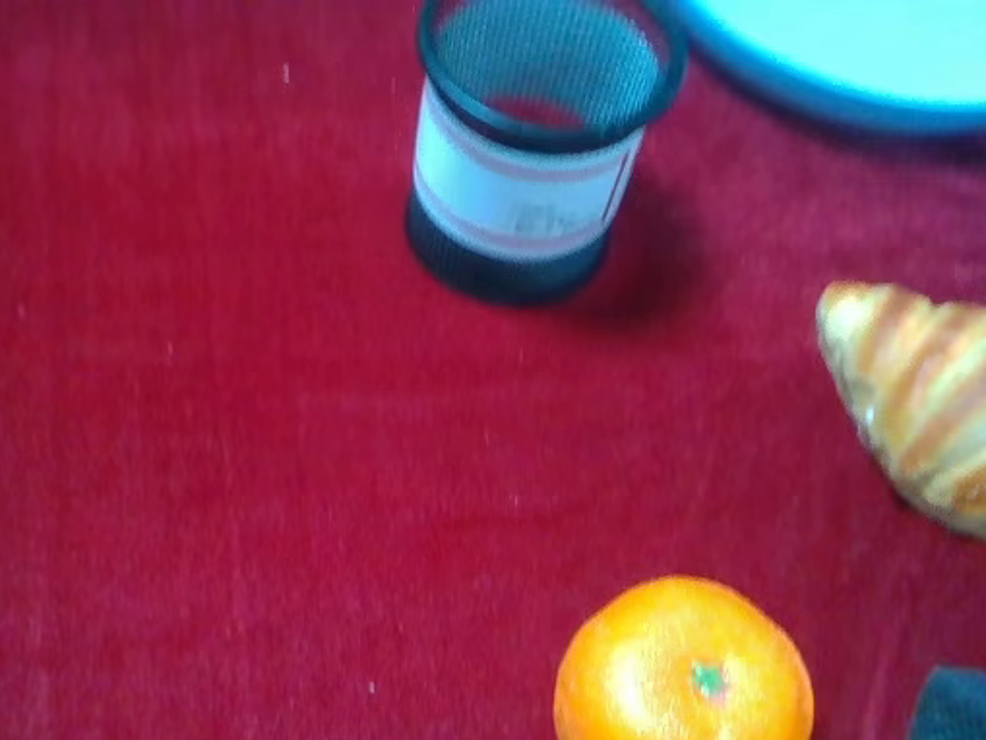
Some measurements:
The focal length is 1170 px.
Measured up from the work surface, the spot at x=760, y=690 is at 5.4 cm.
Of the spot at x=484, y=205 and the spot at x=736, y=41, the spot at x=484, y=205 is higher.
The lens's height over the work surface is 36.4 cm.
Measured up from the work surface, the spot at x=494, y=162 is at 7.0 cm.
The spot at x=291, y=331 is 0.0 cm above the work surface.
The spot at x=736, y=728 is 5.4 cm above the work surface.
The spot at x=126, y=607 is 0.0 cm above the work surface.
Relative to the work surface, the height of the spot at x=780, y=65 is 2.3 cm.
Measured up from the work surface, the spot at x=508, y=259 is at 2.5 cm.
